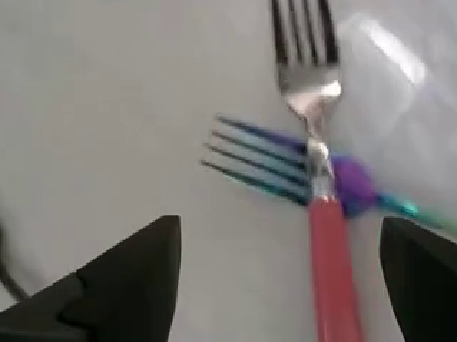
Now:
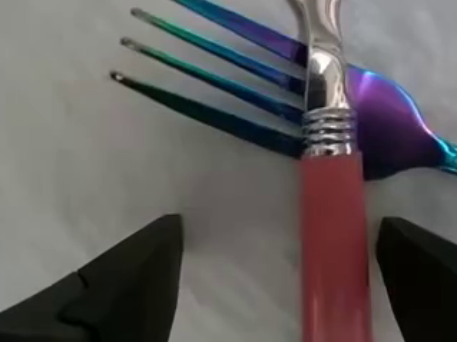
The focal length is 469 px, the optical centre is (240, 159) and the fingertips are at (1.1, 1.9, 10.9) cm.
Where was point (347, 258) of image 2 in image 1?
[340, 270]
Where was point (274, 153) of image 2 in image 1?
[293, 199]
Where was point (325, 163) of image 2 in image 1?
[321, 202]
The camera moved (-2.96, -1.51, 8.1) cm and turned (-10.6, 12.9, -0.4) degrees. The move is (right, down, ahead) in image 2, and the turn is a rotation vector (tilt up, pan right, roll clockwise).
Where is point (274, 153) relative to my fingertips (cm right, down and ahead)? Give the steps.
In image 1: (293, 199)
Lens distortion: small
Without the rotation = (293, 199) rotated by (10.6, -12.9, 0.4) degrees = (187, 112)
Disparity in x = 187 - 274 = -87 px
Pixels from centre = 187 - 240 = -53 px
Depth = (focal length * move right - pixels from centre * move ahead) / disparity = (469 * (-2.96) - (-53) * 8.1) / (-87) = (-1388.24 - (-429.3)) / (-87) = -958.94 / (-87) = 11.0 cm
Right of the camera = (x - centre x) * depth / focal length = (274 - 240) * 11.0 / 469 = 0.8 cm
Down from the camera = (y - centre y) * depth / focal length = (153 - 159) * 11.0 / 469 = -0.1 cm
Offset = (right, down, depth) - fingertips = (0.8, -0.1, 11.0) - (1.1, 1.9, 10.9) = (-0.3, -2.0, 0.1) cm
Would closing now pinch that exact spot? no
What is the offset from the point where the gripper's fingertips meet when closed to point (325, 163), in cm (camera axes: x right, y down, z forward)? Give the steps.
In image 1: (321, 202)
Lens distortion: small
Without the rotation = (321, 202) rotated by (10.6, -12.9, 0.4) degrees = (214, 115)
Disparity in x = 214 - 325 = -111 px
Pixels from centre = 214 - 240 = -26 px
Depth = (focal length * move right - pixels from centre * move ahead) / disparity = (469 * (-2.96) - (-26) * 8.1) / (-111) = (-1388.24 - (-210.6)) / (-111) = -1177.64 / (-111) = 10.6 cm
Right of the camera = (x - centre x) * depth / focal length = (325 - 240) * 10.6 / 469 = 1.9 cm
Down from the camera = (y - centre y) * depth / focal length = (163 - 159) * 10.6 / 469 = 0.1 cm
Offset = (right, down, depth) - fingertips = (1.9, 0.1, 10.6) - (1.1, 1.9, 10.9) = (0.8, -1.8, -0.3) cm
Would closing now pinch that exact spot? maybe
